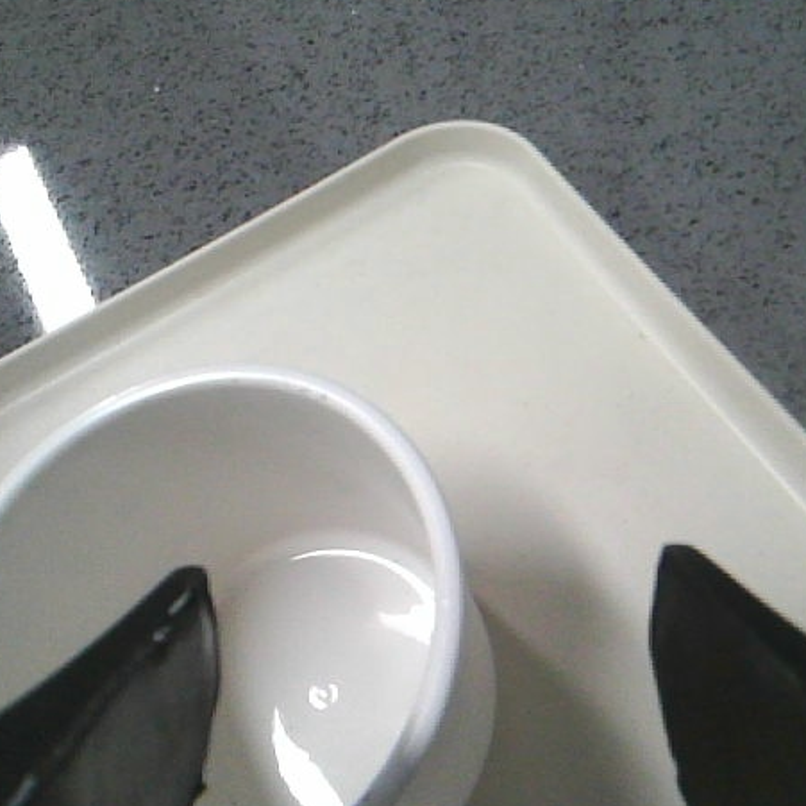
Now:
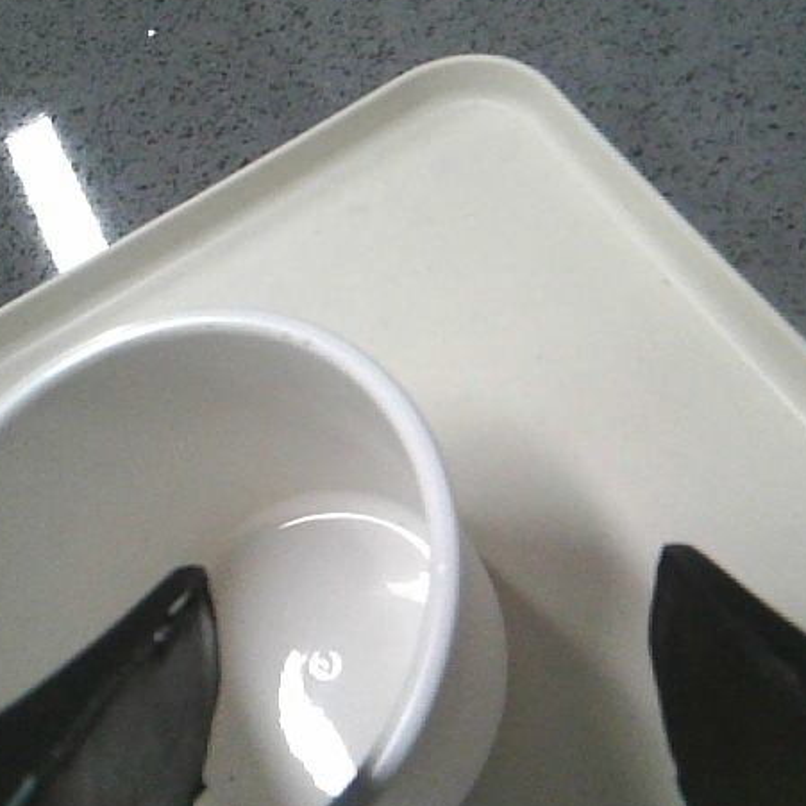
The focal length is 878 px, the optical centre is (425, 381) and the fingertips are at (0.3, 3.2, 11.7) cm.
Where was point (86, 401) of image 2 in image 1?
[113, 446]
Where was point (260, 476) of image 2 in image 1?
[265, 516]
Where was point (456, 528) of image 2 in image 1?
[458, 566]
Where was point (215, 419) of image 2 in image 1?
[230, 463]
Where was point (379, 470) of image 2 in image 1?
[379, 511]
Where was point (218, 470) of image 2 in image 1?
[229, 511]
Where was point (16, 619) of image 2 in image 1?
[46, 646]
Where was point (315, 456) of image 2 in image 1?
[318, 497]
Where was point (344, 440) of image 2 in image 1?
[348, 483]
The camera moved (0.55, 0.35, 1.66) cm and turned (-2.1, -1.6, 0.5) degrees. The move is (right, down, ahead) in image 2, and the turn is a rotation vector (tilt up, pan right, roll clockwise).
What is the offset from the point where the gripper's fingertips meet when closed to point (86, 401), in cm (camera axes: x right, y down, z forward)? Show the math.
Match in image 1: (113, 446)
Lens distortion: small
Corrected for the turn = (113, 446) rotated by (2.1, 1.6, -0.5) degrees = (141, 416)
Shift in x = 141 - 86 = 55 px
Pixels from centre = 141 - 425 = -284 px
Depth = (focal length * move right - pixels from centre * move ahead) / shift = (878 * 0.55 - (-284) * 1.66) / 55 = (482.9 - (-471.44)) / 55 = 954.34 / 55 = 17.4 cm
Right of the camera = (x - centre x) * depth / focal length = (86 - 425) * 17.4 / 878 = -6.7 cm
Down from the camera = (y - centre y) * depth / focal length = (401 - 381) * 17.4 / 878 = 0.4 cm
Offset = (right, down, depth) - fingertips = (-6.7, 0.4, 17.4) - (0.3, 3.2, 11.7) = (-7.0, -2.8, 5.7) cm
Between the fingers? no
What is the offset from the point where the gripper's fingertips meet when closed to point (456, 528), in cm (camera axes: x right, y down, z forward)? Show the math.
Match in image 1: (458, 566)
Lens distortion: small
Corrected for the turn = (458, 566) rotated by (2.1, 1.6, -0.5) degrees = (484, 532)
Shift in x = 484 - 456 = 28 px
Pixels from centre = 484 - 425 = 59 px
Depth = (focal length * move right - pixels from centre * move ahead) / shift = (878 * 0.55 - 59 * 1.66) / 28 = (482.9 - 97.94) / 28 = 384.96 / 28 = 13.7 cm
Right of the camera = (x - centre x) * depth / focal length = (456 - 425) * 13.7 / 878 = 0.5 cm
Down from the camera = (y - centre y) * depth / focal length = (528 - 381) * 13.7 / 878 = 2.3 cm
Offset = (right, down, depth) - fingertips = (0.5, 2.3, 13.7) - (0.3, 3.2, 11.7) = (0.2, -0.9, 2.0) cm
Between the fingers? no
